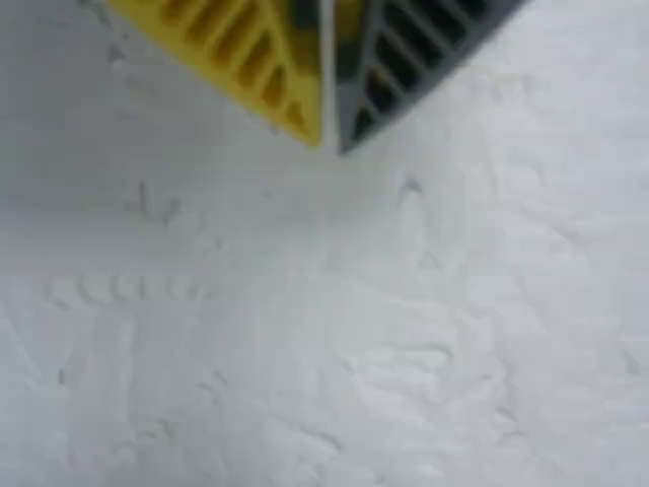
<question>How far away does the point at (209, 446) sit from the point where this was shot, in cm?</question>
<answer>14.7 cm</answer>
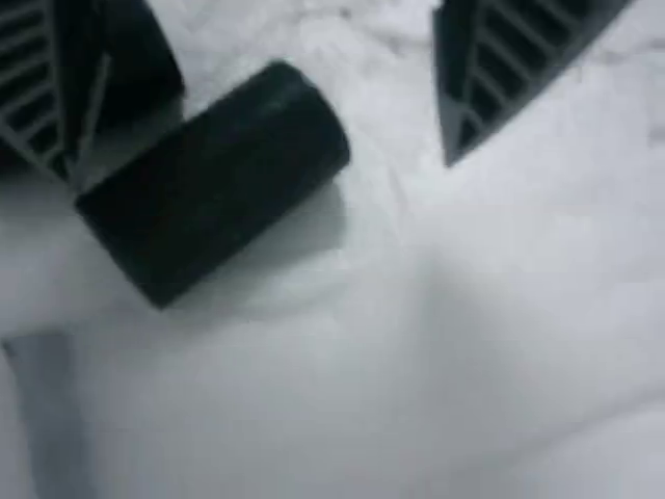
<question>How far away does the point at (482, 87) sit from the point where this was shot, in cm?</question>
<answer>7.6 cm</answer>
